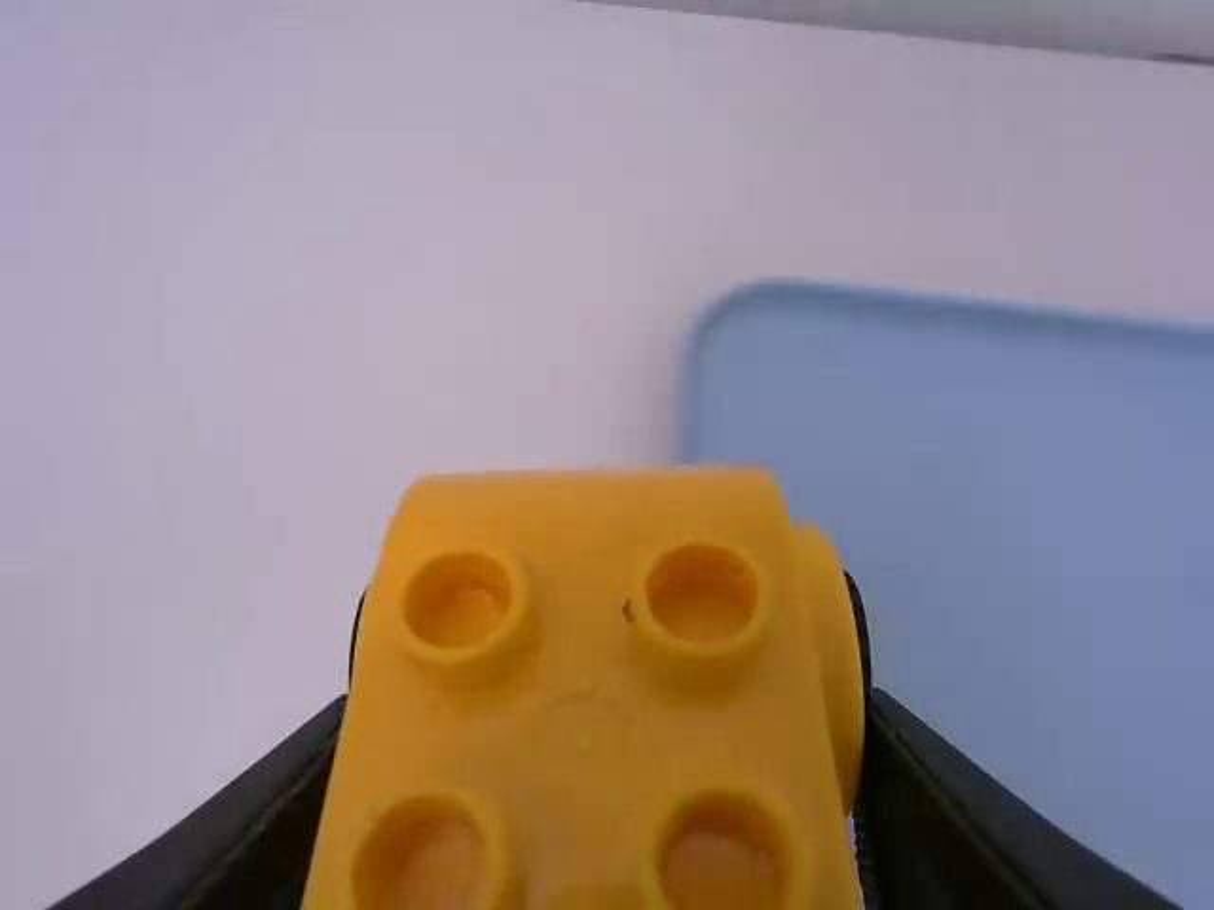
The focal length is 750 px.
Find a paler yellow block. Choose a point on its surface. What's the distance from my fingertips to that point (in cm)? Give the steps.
Where the fingertips would meet: pixel (614, 736), depth ≈ 9.5 cm
Paler yellow block: pixel (604, 711), depth ≈ 6.6 cm
Ahead = object depth − fingertip depth = 6.6 − 9.5 = -2.9 cm
Right of the fingertips ≈ -0.1 cm
Down from the fingertips ≈ -1.3 cm
Total distance = √(ahead² + right² + down²) = √((-2.9)² + (-0.1)² + (-1.3)²) = 3.2 cm
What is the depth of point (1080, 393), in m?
0.238
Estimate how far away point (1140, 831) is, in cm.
19.1
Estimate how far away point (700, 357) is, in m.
0.238
